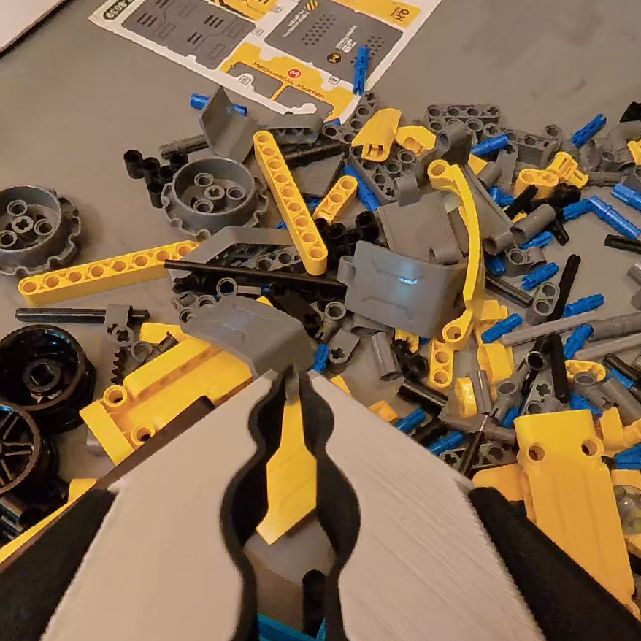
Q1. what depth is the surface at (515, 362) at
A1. 215 mm

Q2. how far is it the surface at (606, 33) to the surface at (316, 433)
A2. 278 mm

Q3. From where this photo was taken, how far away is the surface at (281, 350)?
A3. 184 mm

